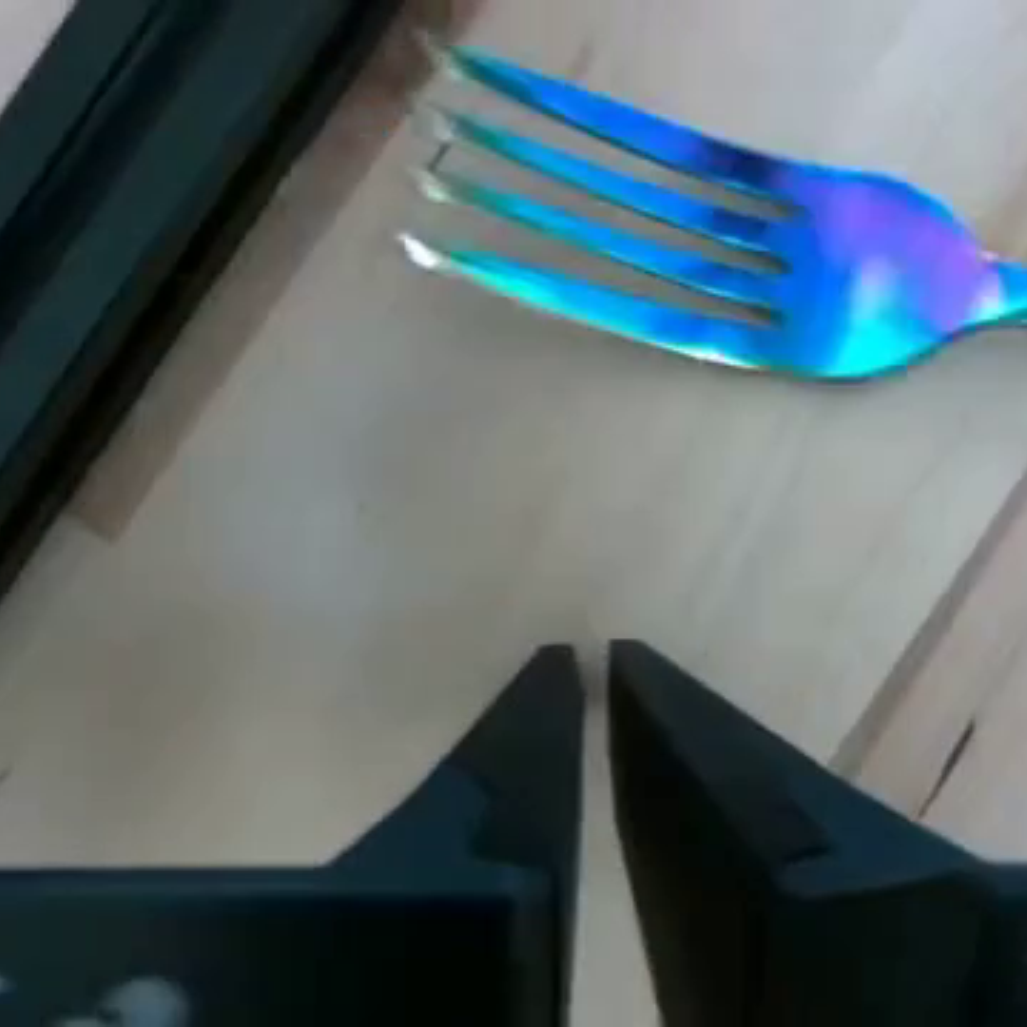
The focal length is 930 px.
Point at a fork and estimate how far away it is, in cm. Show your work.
Position in the image: (880, 283)
Edges: (866, 375), (922, 192)
Size in the image = sqrt((922 - 866)^2 + (375 - 192)^2) = 191 px
Physical size ≈ 2.0 cm
Depth = focal length * physical size / size in the image = 930 * 2.0 / 191 = 9.7 cm
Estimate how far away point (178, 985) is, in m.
0.037
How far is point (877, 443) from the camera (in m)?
0.096
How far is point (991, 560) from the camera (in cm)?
9.5
